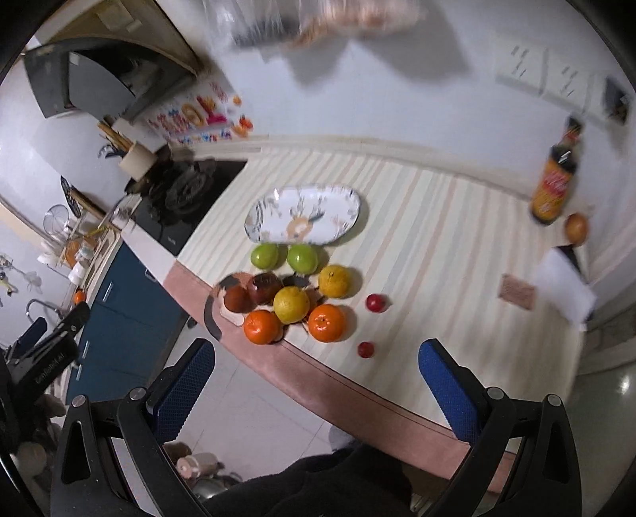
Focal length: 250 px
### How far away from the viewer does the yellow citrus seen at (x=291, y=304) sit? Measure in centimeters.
43.5 centimeters

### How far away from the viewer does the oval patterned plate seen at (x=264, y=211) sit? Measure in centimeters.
62.1 centimeters

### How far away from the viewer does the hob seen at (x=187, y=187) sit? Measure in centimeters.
82.5 centimeters

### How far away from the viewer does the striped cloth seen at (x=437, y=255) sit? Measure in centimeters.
43.1 centimeters

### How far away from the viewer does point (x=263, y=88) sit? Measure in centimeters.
50.9 centimeters

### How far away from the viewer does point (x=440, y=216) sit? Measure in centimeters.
46.2 centimeters

